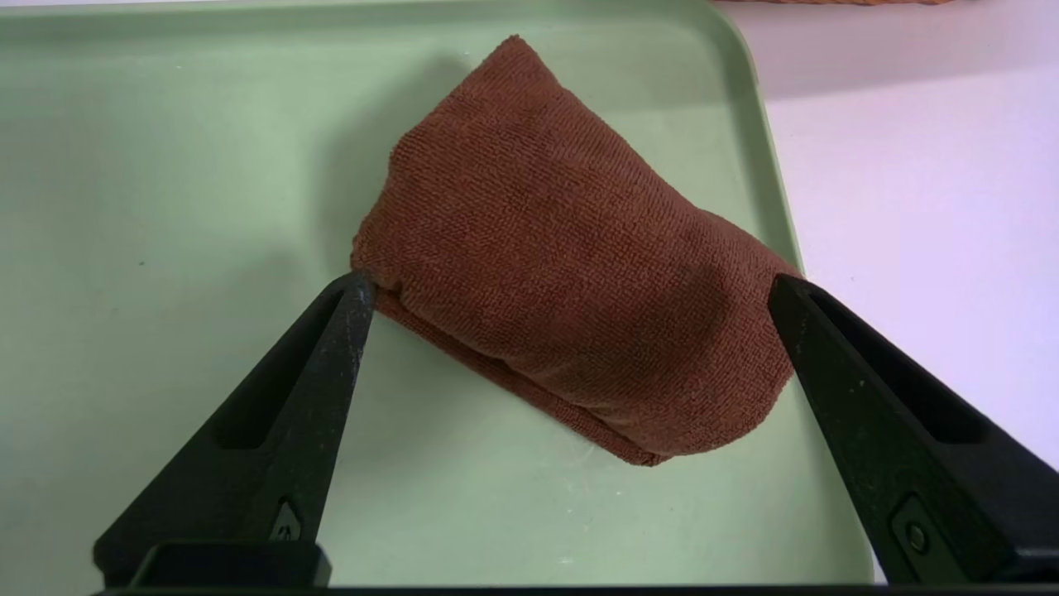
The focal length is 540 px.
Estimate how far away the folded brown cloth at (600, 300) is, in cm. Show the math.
Actual span ≈ 12.3 cm
Opposite edges: (403, 135), (753, 429)
Span in pixels = √((753 - 403)² + (429 - 135)²) = 457 px
Depth = focal length × actual span / span in pixels = 540 × 12.3 / 457 = 14.5 cm
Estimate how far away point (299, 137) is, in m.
0.173
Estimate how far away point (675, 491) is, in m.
0.201
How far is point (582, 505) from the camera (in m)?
0.190
